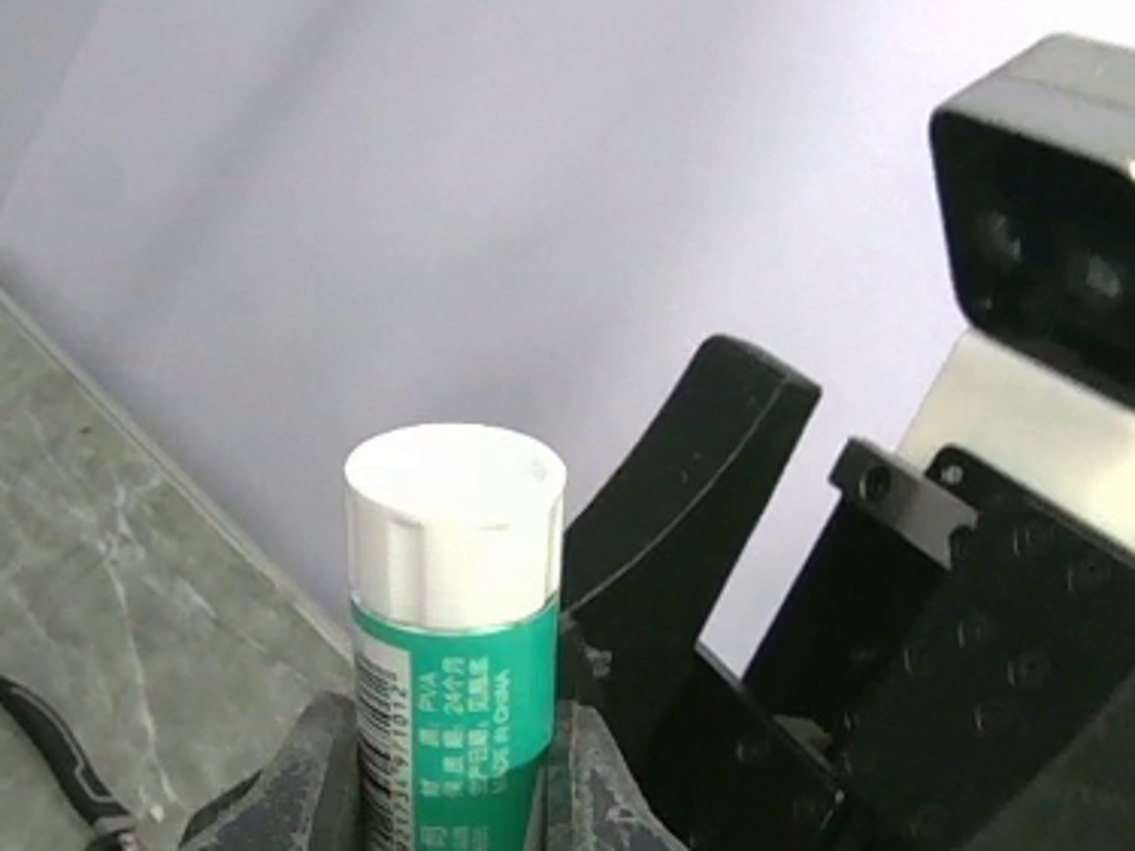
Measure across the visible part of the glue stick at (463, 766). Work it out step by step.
Actual size ≈ 1.7 cm
Opposite edges: (361, 766), (540, 766)
Size in pixels = 540 − 361 = 179 px
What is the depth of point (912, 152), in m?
0.673
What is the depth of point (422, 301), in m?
0.801
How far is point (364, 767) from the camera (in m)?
0.122
